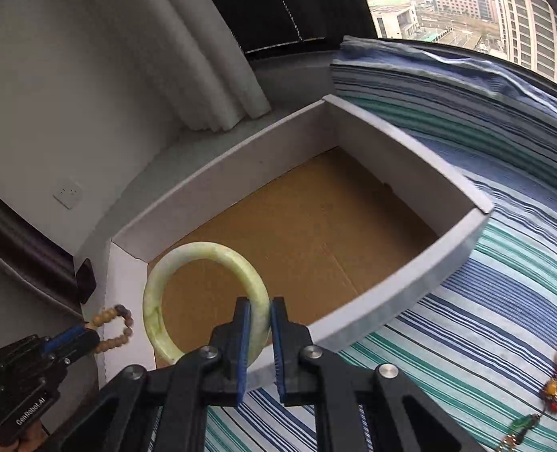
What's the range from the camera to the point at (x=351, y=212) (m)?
Approximately 0.317 m.
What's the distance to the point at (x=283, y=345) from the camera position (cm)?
About 8.6 cm.
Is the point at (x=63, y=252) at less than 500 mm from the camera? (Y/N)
N.
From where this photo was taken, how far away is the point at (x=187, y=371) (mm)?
Looks like 66 mm.
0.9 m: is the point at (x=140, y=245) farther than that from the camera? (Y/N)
N.
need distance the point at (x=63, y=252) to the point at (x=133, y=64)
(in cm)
Close to 68.5 cm.
